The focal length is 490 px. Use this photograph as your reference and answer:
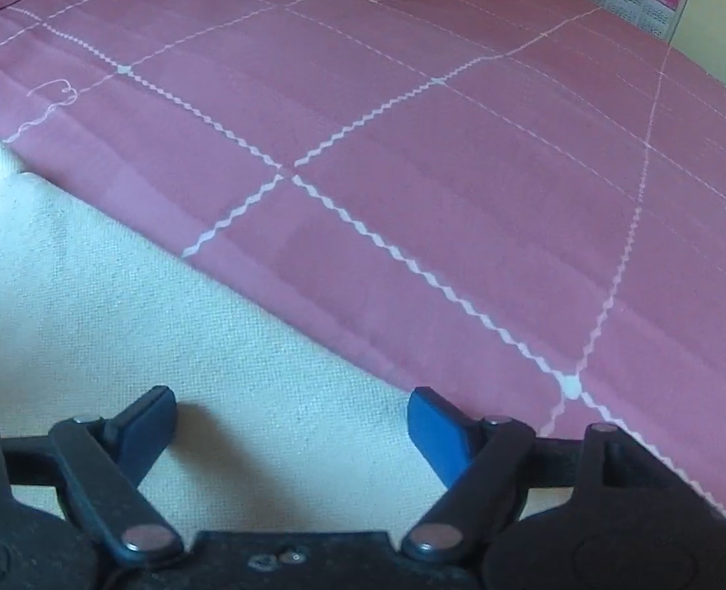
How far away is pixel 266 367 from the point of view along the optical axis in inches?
6.05

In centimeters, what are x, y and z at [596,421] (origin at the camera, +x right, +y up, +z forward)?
(9.4, -5.0, 17.4)

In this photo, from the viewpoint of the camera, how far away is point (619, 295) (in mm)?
213

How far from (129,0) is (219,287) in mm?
332

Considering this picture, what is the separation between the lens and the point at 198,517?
123mm

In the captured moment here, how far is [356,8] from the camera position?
37.9 cm

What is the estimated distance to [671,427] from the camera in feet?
0.58

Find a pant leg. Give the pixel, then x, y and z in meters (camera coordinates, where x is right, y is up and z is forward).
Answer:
[56, 308], at (-0.107, -0.005, 0.150)

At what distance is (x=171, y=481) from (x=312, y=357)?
0.06m

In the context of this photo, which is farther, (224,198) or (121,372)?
(224,198)

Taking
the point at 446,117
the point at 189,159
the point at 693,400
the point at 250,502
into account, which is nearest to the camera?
the point at 250,502

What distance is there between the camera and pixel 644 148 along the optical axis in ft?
1.09

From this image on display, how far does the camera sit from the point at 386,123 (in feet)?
0.85

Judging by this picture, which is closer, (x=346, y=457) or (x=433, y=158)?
(x=346, y=457)

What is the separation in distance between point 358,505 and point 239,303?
79 mm

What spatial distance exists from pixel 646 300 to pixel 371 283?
0.459 feet

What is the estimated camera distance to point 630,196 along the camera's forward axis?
0.27 m

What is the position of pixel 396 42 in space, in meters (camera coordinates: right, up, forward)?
(0.030, 0.191, 0.340)
